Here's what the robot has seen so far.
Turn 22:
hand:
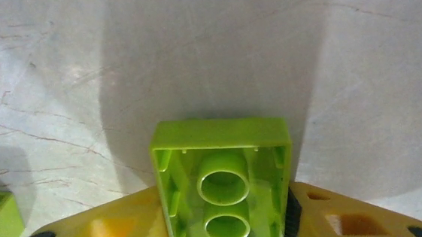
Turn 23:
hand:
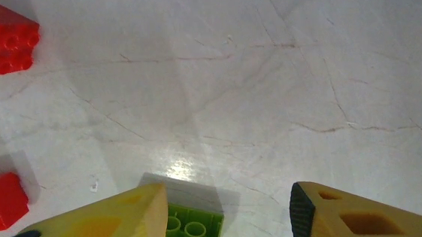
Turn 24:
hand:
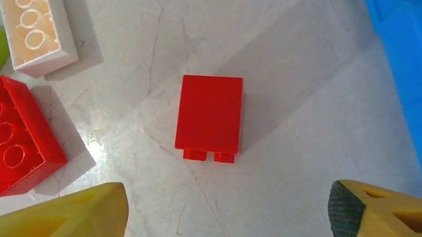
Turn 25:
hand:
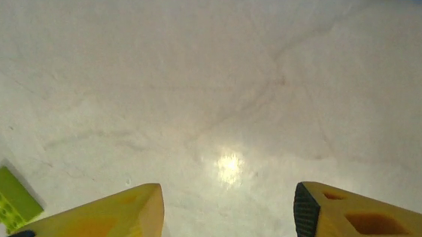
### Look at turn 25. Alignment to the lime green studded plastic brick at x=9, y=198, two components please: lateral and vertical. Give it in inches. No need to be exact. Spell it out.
eight inches left / six inches down

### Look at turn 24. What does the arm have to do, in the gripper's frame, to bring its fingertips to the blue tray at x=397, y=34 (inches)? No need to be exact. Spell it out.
three inches right / one inch up / three inches forward

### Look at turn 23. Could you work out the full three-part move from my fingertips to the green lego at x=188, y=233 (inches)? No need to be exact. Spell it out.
one inch left / three inches down / two inches forward

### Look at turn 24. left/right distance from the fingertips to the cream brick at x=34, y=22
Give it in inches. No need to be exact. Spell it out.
five inches left

